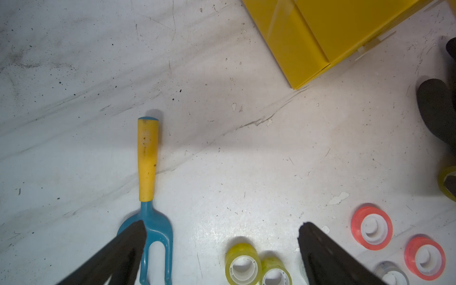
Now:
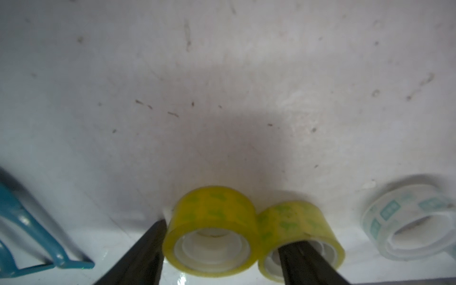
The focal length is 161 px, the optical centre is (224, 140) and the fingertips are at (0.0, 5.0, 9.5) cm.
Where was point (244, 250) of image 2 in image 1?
[255, 274]
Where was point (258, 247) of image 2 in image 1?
[261, 271]
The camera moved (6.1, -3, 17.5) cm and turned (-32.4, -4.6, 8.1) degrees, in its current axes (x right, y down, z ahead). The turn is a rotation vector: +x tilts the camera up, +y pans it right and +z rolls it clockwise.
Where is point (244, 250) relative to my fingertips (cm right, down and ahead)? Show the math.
Match in image 1: (255, 274)
Lens distortion: small, but non-square pixels can throw off triangulation
Depth ~ 8.0 cm
Right of the camera ~ 1.0 cm
Down from the camera ~ 5.2 cm
From the fingertips = (right, down, depth) - fingertips = (1.0, 5.2, 8.0) - (0.0, 5.0, 9.5) = (1.0, 0.2, -1.5) cm
Between the fingers? yes
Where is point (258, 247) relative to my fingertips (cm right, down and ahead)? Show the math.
Match in image 1: (261, 271)
Lens distortion: small, but non-square pixels can throw off triangulation
Depth ~ 7.6 cm
Right of the camera ~ 1.6 cm
Down from the camera ~ 4.7 cm
From the fingertips = (right, down, depth) - fingertips = (1.6, 4.7, 7.6) - (0.0, 5.0, 9.5) = (1.6, -0.3, -1.9) cm
Between the fingers? maybe
